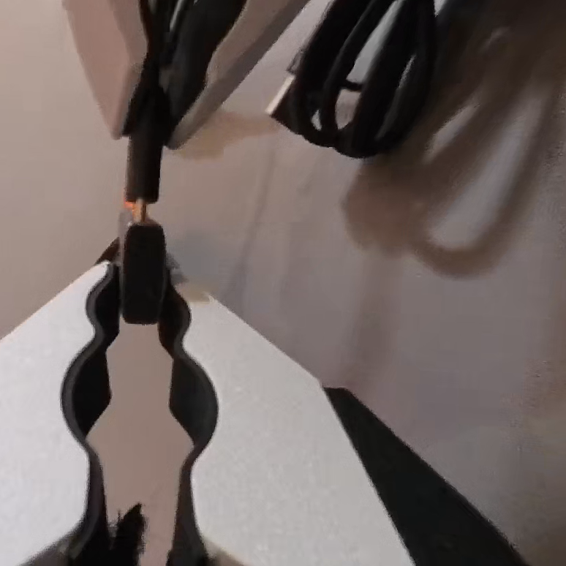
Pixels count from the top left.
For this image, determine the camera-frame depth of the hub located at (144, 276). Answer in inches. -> 4.6 inches.
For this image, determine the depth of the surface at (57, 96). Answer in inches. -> 12.8 inches.
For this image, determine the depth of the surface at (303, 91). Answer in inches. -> 6.8 inches.
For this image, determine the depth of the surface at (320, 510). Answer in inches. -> 3.0 inches.
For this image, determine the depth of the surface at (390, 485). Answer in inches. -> 3.2 inches.
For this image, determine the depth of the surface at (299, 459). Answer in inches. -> 3.3 inches.
